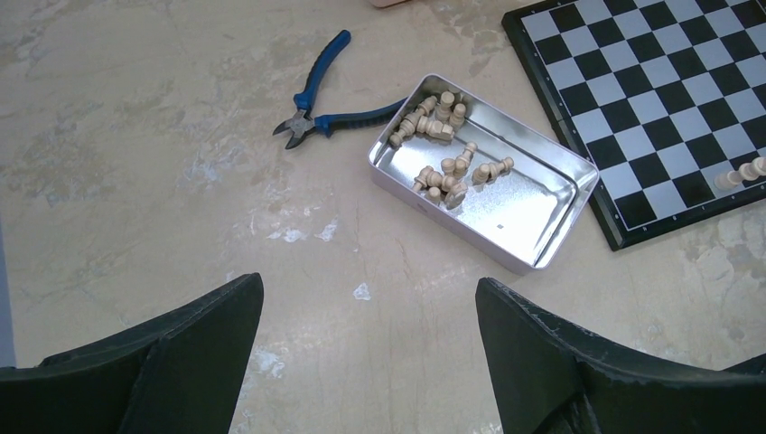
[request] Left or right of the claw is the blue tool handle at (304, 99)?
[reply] Left
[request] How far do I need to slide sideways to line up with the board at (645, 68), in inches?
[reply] Right 11.2 inches
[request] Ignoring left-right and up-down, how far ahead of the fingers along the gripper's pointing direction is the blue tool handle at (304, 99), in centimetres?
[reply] 28.8 centimetres
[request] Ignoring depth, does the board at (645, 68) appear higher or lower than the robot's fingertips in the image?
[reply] Higher
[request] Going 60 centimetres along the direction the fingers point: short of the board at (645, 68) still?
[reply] No
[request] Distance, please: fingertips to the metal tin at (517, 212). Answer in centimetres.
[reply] 28.5 centimetres
